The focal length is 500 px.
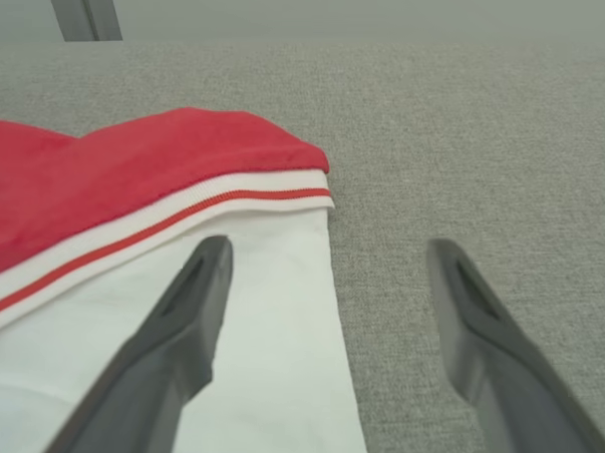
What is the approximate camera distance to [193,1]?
24.41 inches

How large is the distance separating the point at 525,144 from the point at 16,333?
0.24 meters

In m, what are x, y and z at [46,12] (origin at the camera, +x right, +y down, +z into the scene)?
(-0.324, -0.271, 0.617)

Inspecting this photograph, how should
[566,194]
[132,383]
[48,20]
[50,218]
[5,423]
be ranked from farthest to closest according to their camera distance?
[48,20] → [566,194] → [50,218] → [5,423] → [132,383]

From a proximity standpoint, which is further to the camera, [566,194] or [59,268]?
[566,194]

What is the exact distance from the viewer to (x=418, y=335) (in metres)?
0.17

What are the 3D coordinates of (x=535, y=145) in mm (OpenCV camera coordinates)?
(121, -42, 255)

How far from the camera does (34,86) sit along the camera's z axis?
0.29m

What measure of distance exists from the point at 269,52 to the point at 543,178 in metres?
0.20

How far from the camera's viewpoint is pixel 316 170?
0.657ft

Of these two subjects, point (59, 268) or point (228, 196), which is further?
point (228, 196)

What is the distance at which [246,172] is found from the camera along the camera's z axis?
0.628 feet

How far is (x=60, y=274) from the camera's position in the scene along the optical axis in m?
0.16

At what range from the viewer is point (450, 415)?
15.1cm

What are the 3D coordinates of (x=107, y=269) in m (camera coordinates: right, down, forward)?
(-0.065, 0.014, 0.167)

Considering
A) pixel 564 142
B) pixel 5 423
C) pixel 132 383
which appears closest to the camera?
pixel 132 383

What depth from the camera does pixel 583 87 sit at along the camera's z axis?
31.0cm

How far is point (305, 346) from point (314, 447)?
0.106 feet

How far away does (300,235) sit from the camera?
0.640 ft

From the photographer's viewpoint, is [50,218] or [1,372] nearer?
[1,372]

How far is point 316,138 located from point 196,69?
11.4 centimetres

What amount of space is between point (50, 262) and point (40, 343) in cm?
2.5
